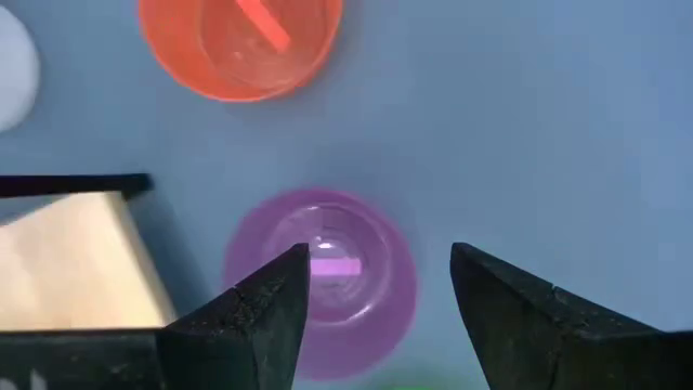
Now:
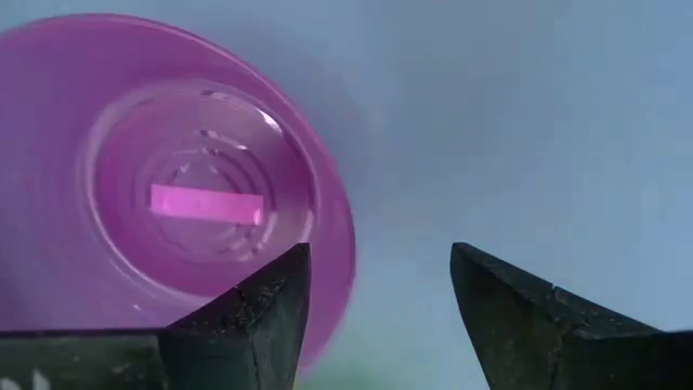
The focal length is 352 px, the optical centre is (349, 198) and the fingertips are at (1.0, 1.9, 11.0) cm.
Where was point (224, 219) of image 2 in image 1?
[339, 274]
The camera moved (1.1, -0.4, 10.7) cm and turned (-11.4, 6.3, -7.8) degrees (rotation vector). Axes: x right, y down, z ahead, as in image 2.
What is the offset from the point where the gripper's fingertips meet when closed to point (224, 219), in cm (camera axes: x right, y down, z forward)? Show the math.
Same point in image 1: (339, 274)
Lens distortion: small
Corrected for the turn = (339, 274) rotated by (11.4, -6.3, 7.8) degrees = (295, 199)
Shift in x = 295 - 224 = 71 px
Pixels from centre = 295 - 349 = -54 px
Depth = (focal length * move right - pixels from centre * move ahead) / shift = (352 * 1.1 - (-54) * 10.7) / 71 = (387.2 - (-577.8)) / 71 = 965 / 71 = 13.6 cm
Right of the camera = (x - centre x) * depth / focal length = (224 - 349) * 13.6 / 352 = -4.8 cm
Down from the camera = (y - centre y) * depth / focal length = (219 - 198) * 13.6 / 352 = 0.8 cm
Offset = (right, down, depth) - fingertips = (-4.8, 0.8, 13.6) - (1.0, 1.9, 11.0) = (-5.8, -1.1, 2.6) cm
Is that point where the fingertips would close? no
